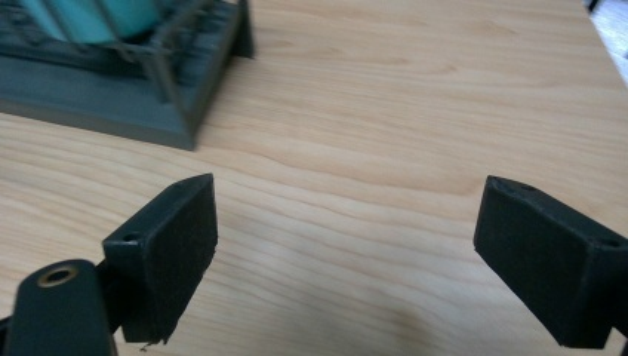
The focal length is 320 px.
> What is the true 3D distance from the point at (x=486, y=229) to the point at (x=68, y=132) (millimeters)? Just the number.
214
> Check: the cup nearer than 68 mm to camera? (yes/no)
Answer 'N/A' if you can't see it.
no
> The rack @ (x=185, y=111) is how far from the camera (millimeters)? Just the number. Answer 'N/A' if you can't see it.
164
